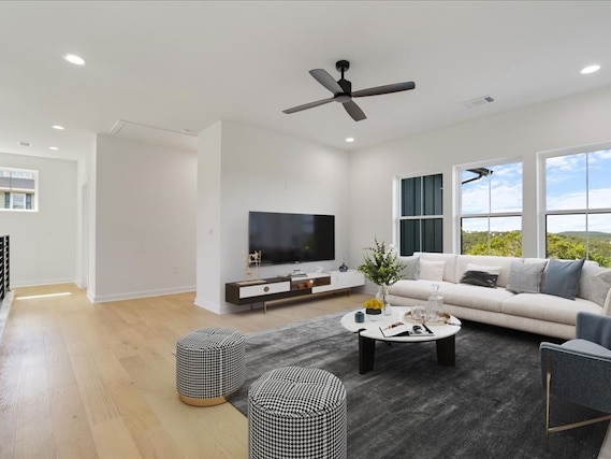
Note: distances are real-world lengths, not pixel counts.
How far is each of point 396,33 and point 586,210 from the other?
11.4ft

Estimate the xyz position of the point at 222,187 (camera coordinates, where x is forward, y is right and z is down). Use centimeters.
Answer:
(493, -126, -64)

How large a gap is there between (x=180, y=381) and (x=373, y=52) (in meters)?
3.26

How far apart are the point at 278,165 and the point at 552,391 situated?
15.4 ft

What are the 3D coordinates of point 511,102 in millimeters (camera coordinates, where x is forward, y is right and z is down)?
(4414, 2767, -1701)

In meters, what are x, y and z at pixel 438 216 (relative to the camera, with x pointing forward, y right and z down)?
(5.65, 2.29, -0.22)

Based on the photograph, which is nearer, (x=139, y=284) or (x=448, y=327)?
(x=448, y=327)

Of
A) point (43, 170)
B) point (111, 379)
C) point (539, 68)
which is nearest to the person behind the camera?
point (111, 379)

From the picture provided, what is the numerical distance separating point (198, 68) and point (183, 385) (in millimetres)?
2987

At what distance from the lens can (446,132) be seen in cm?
543

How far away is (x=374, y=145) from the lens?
6491 millimetres

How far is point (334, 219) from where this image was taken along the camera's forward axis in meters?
6.52

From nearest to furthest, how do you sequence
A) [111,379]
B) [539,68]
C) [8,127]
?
[111,379], [539,68], [8,127]

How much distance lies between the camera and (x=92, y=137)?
5689 millimetres

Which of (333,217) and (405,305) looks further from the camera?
(333,217)

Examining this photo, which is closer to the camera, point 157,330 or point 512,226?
point 157,330

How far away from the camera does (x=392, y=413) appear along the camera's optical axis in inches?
85.9

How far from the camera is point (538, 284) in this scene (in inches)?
156

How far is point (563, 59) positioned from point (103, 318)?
6255 millimetres

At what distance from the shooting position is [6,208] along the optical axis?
22.7ft

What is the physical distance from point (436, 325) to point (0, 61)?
195 inches

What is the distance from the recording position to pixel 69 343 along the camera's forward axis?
11.5ft

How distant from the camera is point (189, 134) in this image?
18.6 feet
